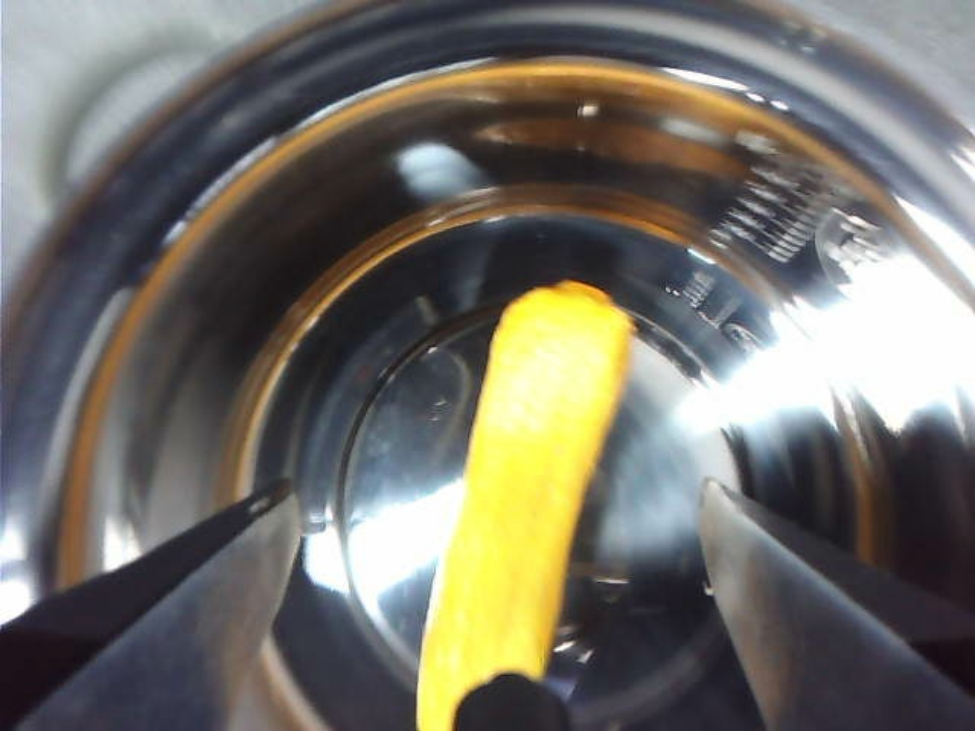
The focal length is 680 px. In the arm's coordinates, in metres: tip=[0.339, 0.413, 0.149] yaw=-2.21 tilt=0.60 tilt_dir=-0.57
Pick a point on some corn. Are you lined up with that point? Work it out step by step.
Corn: at (535, 474)
Where the gripper would land if lowered vertically: (505, 504)
Gap right in the picture ≈ 0.008 m
Gap up in the picture ≈ 0.008 m
Picture right, in the arm's axes = (cos(yaw), sin(yaw)) = (cos(-2.21), sin(-2.21)) = (-0.597, -0.803)
Picture up, in the arm's axes = (-sin(yaw), cos(yaw)) = (0.803, -0.597)
Move = gap right × picture right + gap up × picture up = 0.008 × (-0.597, -0.803) + 0.008 × (0.803, -0.597) = (0.002, -0.011) m
Target = tip + move = (0.339, 0.413) + (0.002, -0.011) = (0.341, 0.402) m
Distance to move = √(0.002² + (-0.011)²) = 0.011 m
Lined up (within 0.02 m)? 0.011 < 0.02, so yes
